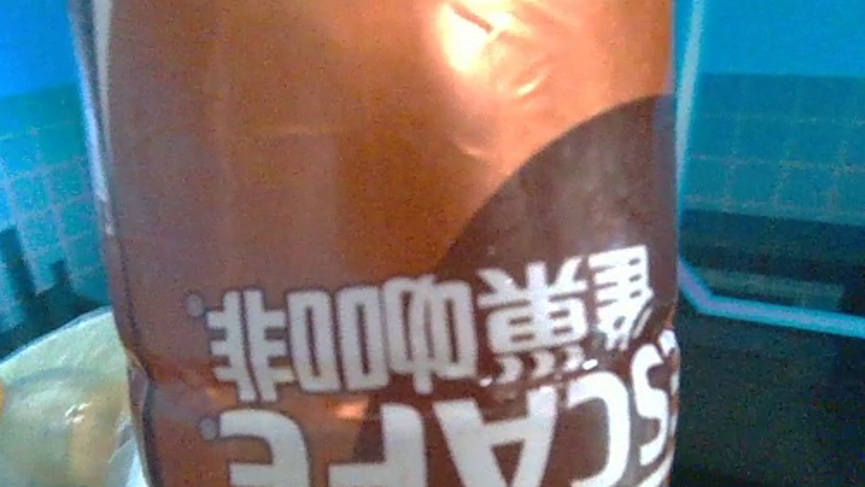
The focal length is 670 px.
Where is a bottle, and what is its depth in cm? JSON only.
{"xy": [378, 120], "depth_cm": 4.6}
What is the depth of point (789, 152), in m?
0.52
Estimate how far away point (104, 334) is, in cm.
41.2
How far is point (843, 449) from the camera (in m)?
0.60
